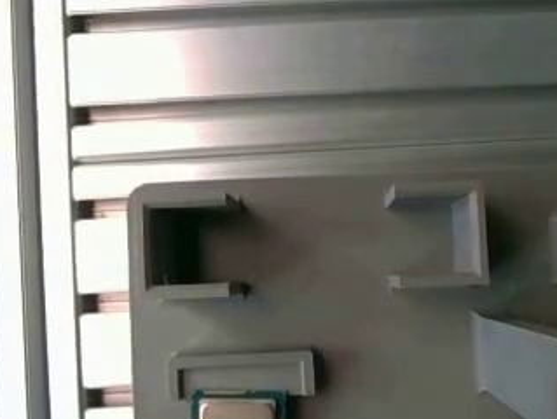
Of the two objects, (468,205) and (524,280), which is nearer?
(468,205)

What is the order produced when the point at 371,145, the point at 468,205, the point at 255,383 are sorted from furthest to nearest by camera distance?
the point at 371,145 > the point at 255,383 > the point at 468,205

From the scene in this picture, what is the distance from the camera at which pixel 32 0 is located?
1.043ft

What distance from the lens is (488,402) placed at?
277 mm

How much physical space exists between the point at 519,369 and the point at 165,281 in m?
0.131

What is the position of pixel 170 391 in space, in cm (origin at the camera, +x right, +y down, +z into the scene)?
(-4.3, 7.2, 27.7)

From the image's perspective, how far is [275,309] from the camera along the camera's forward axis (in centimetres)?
28.8

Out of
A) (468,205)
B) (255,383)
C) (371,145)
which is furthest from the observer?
(371,145)

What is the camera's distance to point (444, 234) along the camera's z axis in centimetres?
28.4

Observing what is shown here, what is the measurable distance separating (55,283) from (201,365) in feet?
0.249

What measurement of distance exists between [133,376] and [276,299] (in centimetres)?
6.7

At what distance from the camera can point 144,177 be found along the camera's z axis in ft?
1.000

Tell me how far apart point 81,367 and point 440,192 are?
169mm

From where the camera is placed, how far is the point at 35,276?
1.007 ft

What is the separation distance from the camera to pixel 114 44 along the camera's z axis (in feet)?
1.017

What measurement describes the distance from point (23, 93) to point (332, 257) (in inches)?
5.94

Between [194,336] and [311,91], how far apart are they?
0.377ft

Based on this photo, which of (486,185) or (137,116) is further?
(137,116)

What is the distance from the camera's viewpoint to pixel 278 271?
0.949ft

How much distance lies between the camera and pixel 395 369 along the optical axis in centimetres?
28.1

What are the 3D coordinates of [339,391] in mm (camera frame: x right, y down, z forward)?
(25, 76, 283)

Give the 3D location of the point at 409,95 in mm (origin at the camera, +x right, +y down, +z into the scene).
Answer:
(57, -49, 299)
